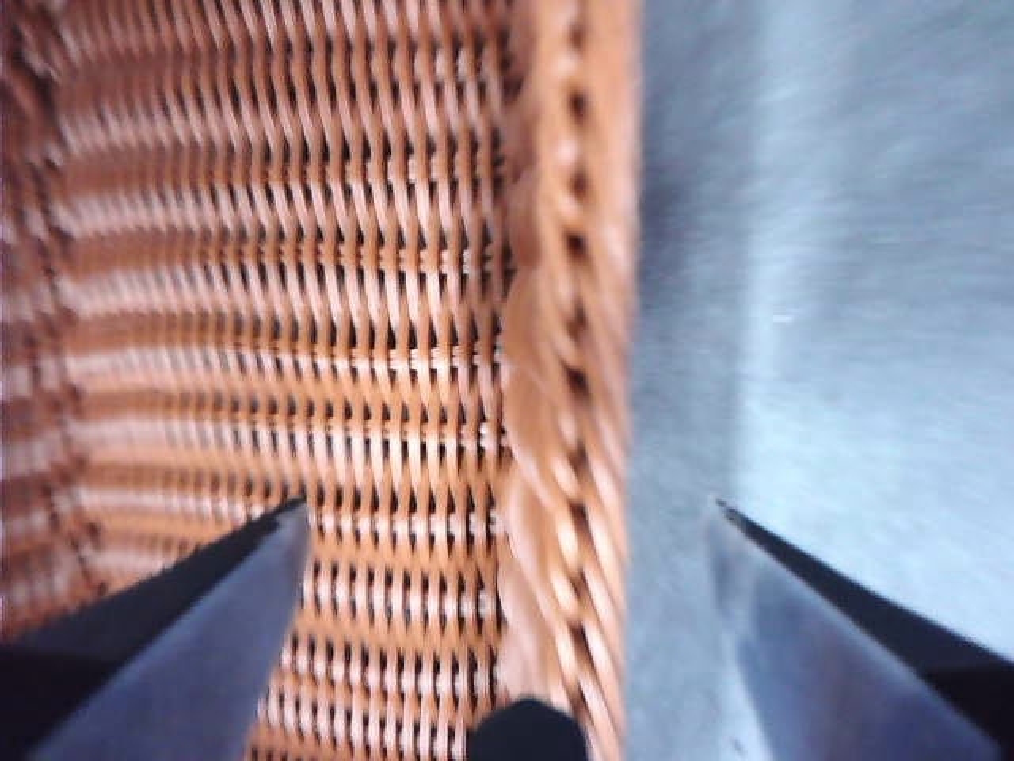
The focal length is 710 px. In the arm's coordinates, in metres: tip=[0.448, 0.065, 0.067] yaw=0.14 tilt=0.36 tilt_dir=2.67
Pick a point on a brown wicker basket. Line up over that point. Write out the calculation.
Brown wicker basket: at (319, 238)
Spot straight below the gripper: (518, 516)
Offset right in the picture ≈ -0.065 m
Offset up in the picture ≈ 0.052 m
Picture right, in the arm's axes = (cos(yaw), sin(yaw)) = (cos(0.14), sin(0.14)) = (0.990, 0.140)
Picture up, in the arm's axes = (-sin(yaw), cos(yaw)) = (-0.140, 0.990)
Move = offset right * picture right + offset up * picture up = -0.065 * (0.990, 0.140) + 0.052 * (-0.140, 0.990) = (-0.072, 0.042) m
Target = tip + move = (0.448, 0.065) + (-0.072, 0.042) = (0.376, 0.107) m
Distance to move = sqrt((-0.072)^2 + 0.042^2) = 0.083 m
Lined up already (within 0.02 m)? 0.083 >= 0.02, so no
